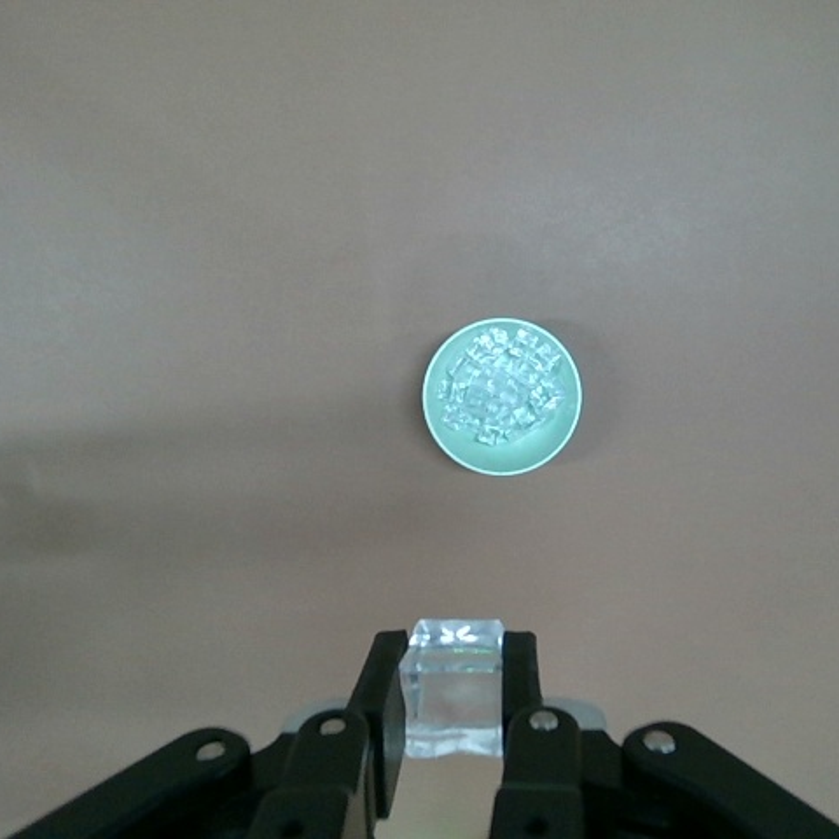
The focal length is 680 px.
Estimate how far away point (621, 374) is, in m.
0.62
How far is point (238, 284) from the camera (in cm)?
60.8
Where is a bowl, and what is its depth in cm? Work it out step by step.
Pixel: (504, 397)
Edge pixels: (422, 397), (581, 397)
Size in the image = 581 - 422 = 159 px
Physical size: about 13.6 cm
Depth = focal length * physical size / size in the image = 680 * 13.6 / 159 = 58.2 cm
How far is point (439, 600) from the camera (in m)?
0.66
